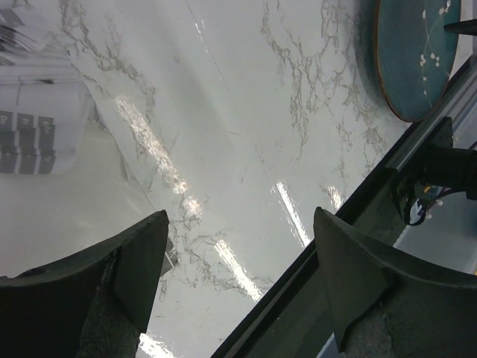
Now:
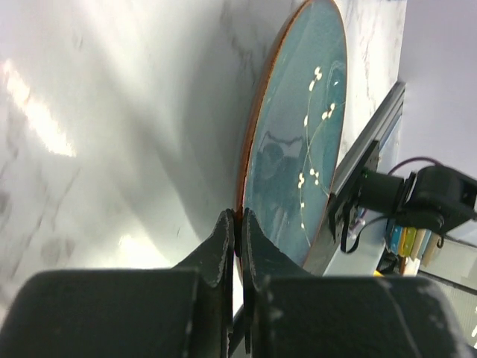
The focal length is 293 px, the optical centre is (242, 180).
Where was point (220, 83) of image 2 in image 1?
[265, 74]
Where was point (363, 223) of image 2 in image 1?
[440, 203]
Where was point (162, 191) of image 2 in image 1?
[229, 149]
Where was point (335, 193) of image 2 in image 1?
[397, 168]
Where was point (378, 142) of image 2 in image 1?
[450, 119]
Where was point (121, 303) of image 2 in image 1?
on the gripper
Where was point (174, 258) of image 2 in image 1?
[240, 199]
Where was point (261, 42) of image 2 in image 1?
[297, 41]
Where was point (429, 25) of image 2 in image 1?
out of view
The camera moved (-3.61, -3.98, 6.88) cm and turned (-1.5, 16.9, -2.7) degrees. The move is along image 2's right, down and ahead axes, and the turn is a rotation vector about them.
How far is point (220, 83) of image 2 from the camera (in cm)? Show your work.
In image 1: (265, 74)
Lens distortion: small
Corrected for the turn = (265, 74) rotated by (1.5, -16.9, 2.7) degrees = (183, 62)
Shift in x = 183 - 220 = -37 px
Pixels from centre = 183 - 242 = -59 px
Depth = (focal length × move right - pixels from centre × move ahead) / shift = (293 × (-3.61) - (-59) × 6.88) / (-37) = (-1057.73 - (-405.92)) / (-37) = -651.81 / (-37) = 17.6 cm
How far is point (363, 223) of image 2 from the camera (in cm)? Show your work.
In image 1: (440, 203)
Lens distortion: small
Corrected for the turn = (440, 203) rotated by (1.5, -16.9, 2.7) degrees = (331, 199)
Shift in x = 331 - 363 = -32 px
Pixels from centre = 331 - 242 = 89 px
Depth = (focal length × move right - pixels from centre × move ahead) / shift = (293 × (-3.61) - 89 × 6.88) / (-32) = (-1057.73 - 612.32) / (-32) = -1670.05 / (-32) = 52.2 cm
